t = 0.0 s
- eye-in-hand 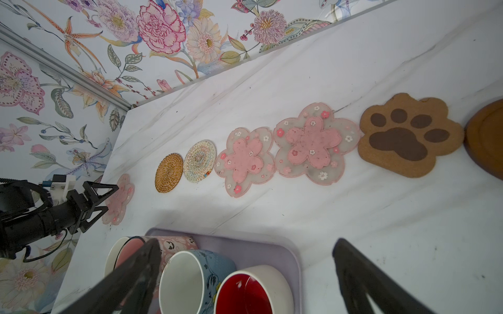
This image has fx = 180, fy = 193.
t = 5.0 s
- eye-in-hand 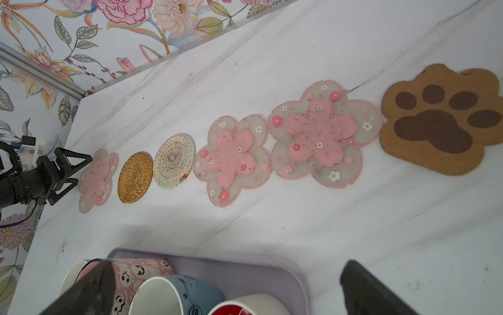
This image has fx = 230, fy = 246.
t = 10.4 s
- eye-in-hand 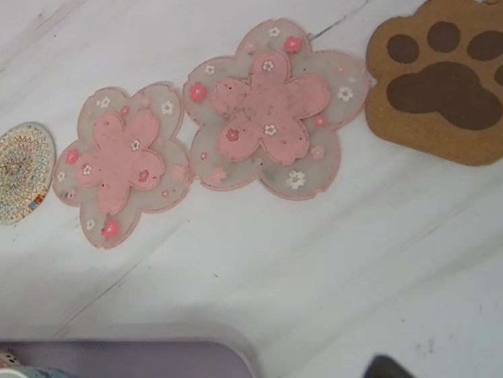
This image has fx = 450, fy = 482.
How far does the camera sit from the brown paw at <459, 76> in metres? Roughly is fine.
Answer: About 0.36 m
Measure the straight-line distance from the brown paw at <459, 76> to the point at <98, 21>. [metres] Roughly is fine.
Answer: About 0.35 m
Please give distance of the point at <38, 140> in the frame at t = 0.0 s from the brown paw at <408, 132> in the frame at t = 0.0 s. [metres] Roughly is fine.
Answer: About 1.00 m
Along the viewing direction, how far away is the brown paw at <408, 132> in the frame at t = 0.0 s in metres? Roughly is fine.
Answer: About 0.26 m
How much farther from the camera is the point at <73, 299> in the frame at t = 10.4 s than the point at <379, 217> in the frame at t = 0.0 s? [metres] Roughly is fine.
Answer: 0.15 m
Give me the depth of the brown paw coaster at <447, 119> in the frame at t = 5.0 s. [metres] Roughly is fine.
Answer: About 0.28 m
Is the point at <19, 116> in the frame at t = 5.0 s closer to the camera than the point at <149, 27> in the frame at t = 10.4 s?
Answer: No
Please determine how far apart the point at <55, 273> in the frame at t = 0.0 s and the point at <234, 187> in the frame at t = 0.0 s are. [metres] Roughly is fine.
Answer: About 0.73 m
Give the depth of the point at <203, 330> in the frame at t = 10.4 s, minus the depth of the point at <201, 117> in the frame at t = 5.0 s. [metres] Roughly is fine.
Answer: -0.09 m
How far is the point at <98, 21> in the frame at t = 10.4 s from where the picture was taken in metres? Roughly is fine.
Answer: About 0.47 m
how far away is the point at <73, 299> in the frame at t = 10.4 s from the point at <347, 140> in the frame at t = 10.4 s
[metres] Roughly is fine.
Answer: About 0.26 m
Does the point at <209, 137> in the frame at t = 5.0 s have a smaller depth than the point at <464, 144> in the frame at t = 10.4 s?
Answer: No
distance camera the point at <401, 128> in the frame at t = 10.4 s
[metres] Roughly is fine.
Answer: About 0.36 m
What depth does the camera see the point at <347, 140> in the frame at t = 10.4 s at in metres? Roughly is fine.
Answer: About 0.37 m
